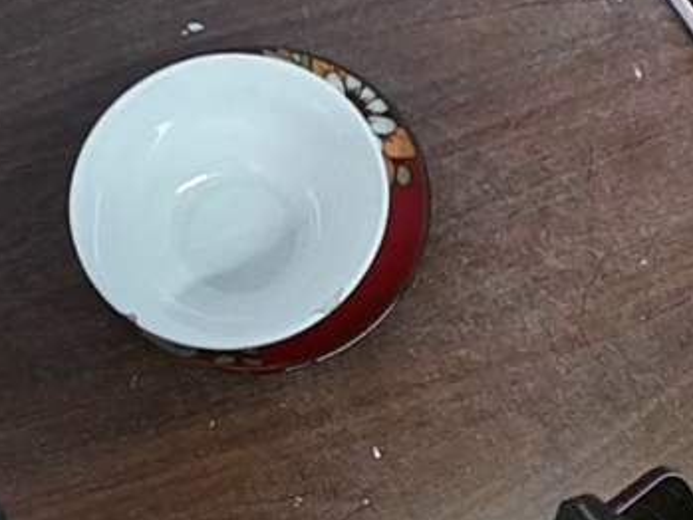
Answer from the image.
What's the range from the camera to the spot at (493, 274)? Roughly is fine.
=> 308 millimetres.
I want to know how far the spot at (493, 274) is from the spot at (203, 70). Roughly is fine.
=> 160 millimetres.
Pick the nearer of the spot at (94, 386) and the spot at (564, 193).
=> The spot at (94, 386).
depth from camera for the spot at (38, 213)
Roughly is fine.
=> 303 millimetres.
